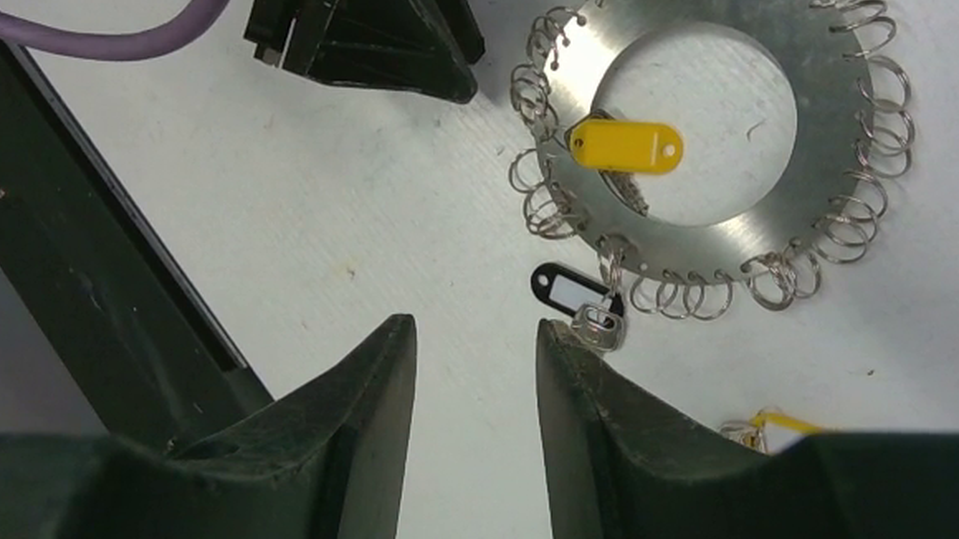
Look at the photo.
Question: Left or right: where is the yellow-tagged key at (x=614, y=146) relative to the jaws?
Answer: Right

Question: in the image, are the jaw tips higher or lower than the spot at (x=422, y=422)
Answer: Higher

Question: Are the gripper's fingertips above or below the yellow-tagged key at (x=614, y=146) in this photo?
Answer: Below

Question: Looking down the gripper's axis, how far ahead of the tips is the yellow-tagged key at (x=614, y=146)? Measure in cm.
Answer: 14.2 centimetres

